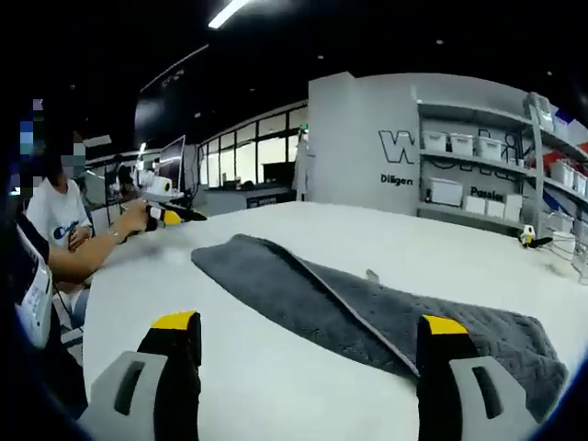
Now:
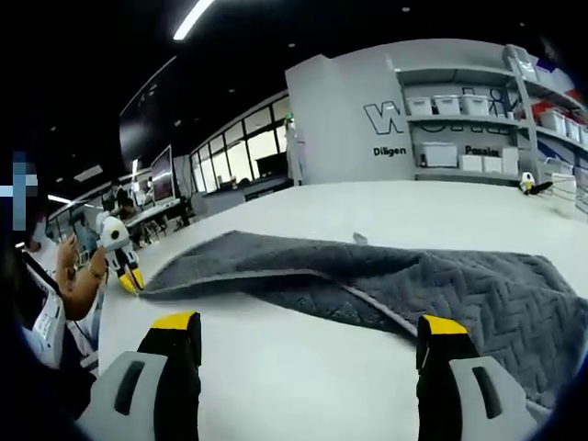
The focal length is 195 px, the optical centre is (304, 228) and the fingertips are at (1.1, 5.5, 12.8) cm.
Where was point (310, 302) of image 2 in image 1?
[323, 335]
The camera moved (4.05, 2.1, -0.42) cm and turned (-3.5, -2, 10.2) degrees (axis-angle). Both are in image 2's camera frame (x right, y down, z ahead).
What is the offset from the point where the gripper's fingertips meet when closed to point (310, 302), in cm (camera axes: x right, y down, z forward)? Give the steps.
In image 1: (323, 335)
Lens distortion: too large to triangulate
Estimated depth ≈ 20.2 cm
Right of the camera ≈ 0.7 cm
Down from the camera ≈ 8.1 cm
Offset = (right, down, depth) - fingertips = (0.7, 8.1, 20.2) - (1.1, 5.5, 12.8) = (-0.4, 2.6, 7.4) cm
Is that point where the fingertips would close? no
